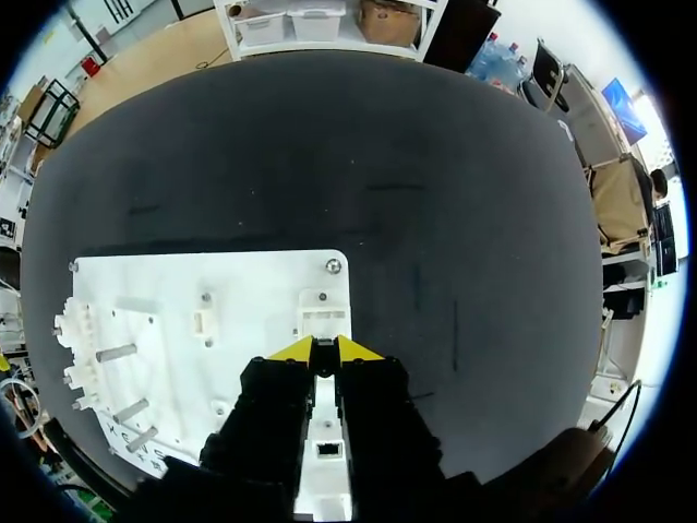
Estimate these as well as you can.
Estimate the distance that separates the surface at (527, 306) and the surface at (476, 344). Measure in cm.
7.1 cm
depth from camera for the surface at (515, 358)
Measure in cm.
15.8 cm
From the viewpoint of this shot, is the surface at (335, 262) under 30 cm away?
Yes
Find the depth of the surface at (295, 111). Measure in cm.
16.0 cm
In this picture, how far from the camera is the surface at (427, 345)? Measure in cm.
15.0 cm
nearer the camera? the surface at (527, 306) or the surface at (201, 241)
The surface at (201, 241)
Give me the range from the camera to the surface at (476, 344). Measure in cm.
15.5 cm
